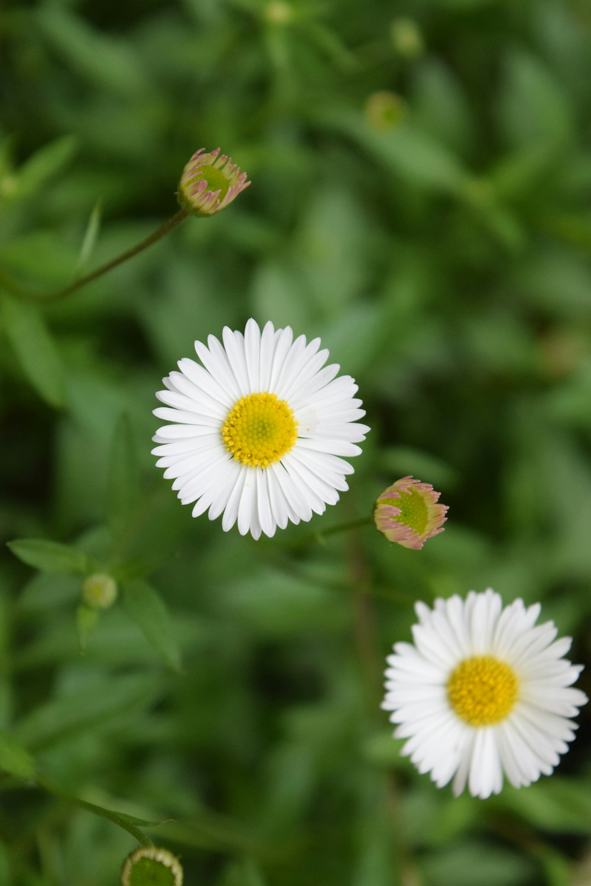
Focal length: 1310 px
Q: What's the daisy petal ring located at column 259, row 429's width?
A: 20mm.
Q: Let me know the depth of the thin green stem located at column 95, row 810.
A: 118mm.
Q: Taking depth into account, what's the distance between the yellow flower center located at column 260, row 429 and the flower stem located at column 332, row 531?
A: 13mm.
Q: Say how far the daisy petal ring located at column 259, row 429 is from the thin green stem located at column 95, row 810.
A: 39mm.
